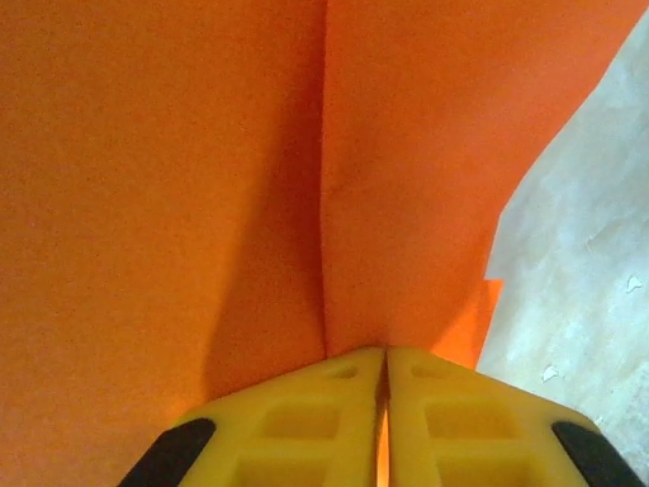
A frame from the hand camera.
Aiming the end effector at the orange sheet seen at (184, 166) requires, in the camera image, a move up.
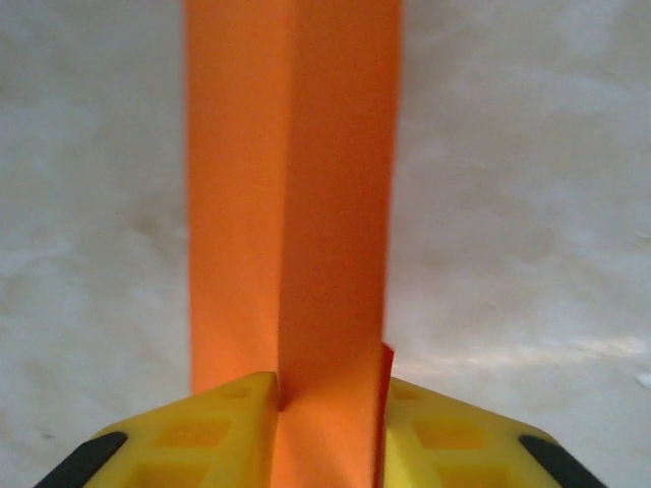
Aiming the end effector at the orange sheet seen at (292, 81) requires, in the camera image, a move up.
